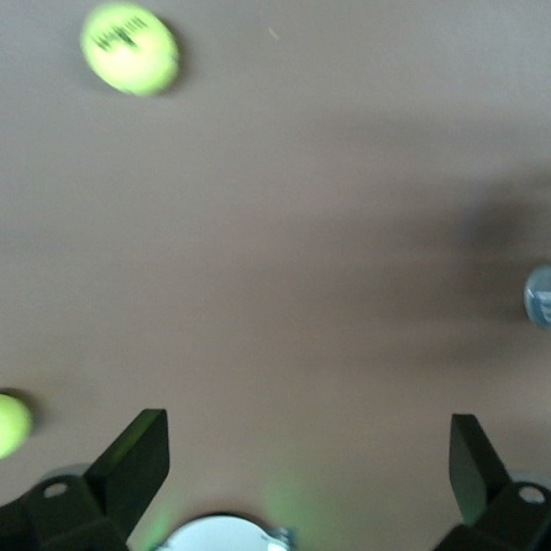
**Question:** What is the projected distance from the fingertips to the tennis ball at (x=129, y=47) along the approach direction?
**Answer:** 9.0 inches in the pointing direction.

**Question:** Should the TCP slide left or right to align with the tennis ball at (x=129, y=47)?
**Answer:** left

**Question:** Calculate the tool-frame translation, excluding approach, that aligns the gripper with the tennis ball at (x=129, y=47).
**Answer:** The gripper should go 6.1 inches to the left and 8.3 inches up.

